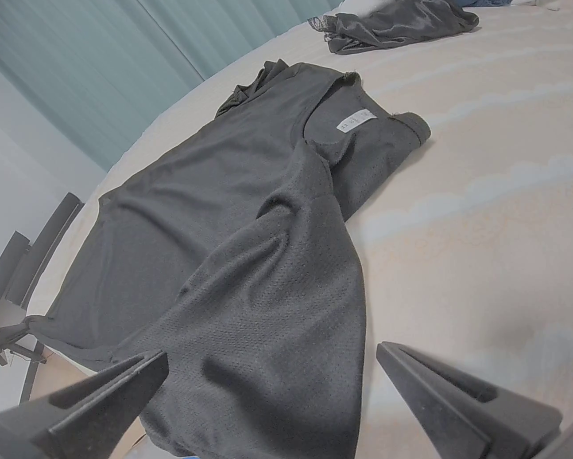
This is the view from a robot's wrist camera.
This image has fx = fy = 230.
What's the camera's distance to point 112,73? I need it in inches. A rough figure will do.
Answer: Approx. 52in.
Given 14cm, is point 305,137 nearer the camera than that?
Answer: No.
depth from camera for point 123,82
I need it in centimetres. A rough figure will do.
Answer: Approx. 140cm.
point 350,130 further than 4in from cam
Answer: Yes.
